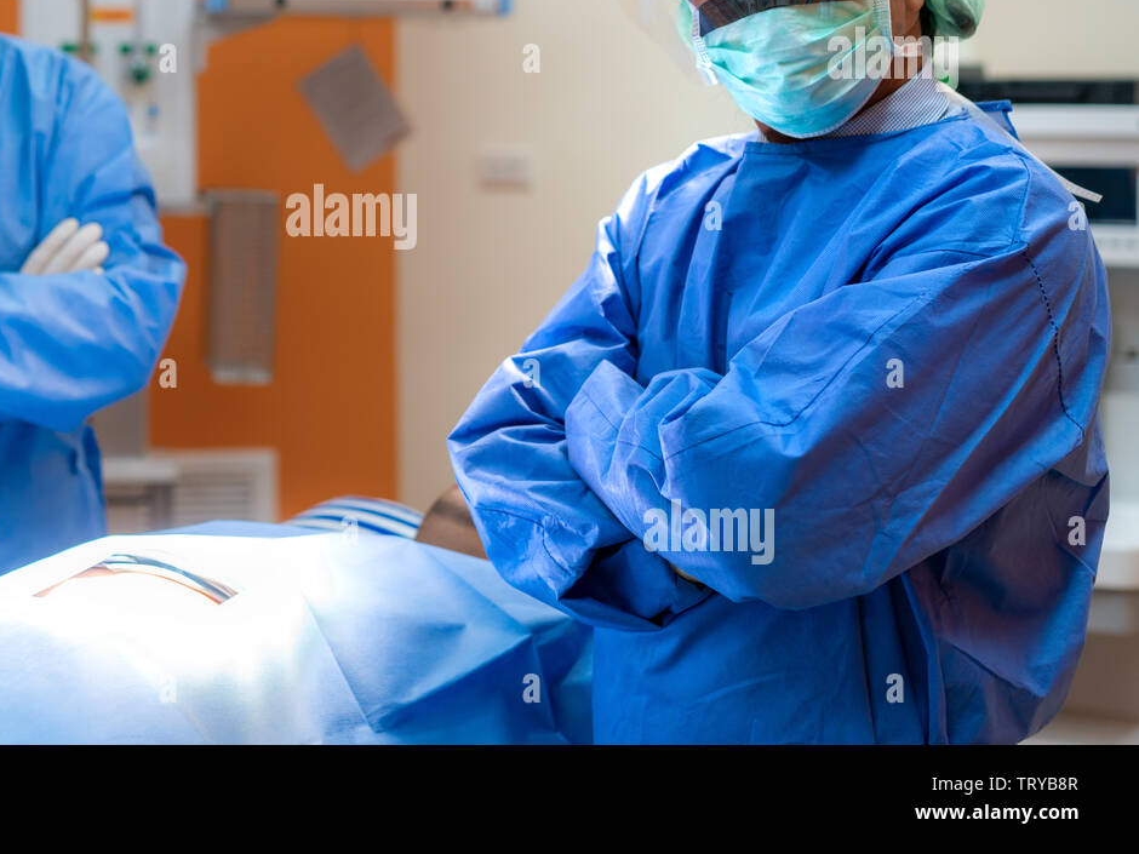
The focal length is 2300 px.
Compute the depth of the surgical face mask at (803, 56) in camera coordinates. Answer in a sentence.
It's about 1.66 metres away.
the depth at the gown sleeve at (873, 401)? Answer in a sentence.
That's 1.52 metres.
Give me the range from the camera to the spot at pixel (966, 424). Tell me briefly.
Maybe 1.52 metres.
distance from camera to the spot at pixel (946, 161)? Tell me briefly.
Roughly 1.60 metres from the viewpoint.
